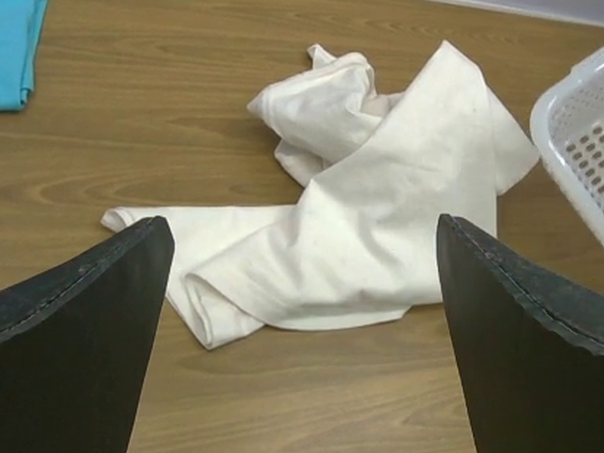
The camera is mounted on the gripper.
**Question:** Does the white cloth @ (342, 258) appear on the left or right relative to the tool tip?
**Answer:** right

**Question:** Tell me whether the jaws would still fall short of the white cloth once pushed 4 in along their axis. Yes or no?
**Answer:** Yes.

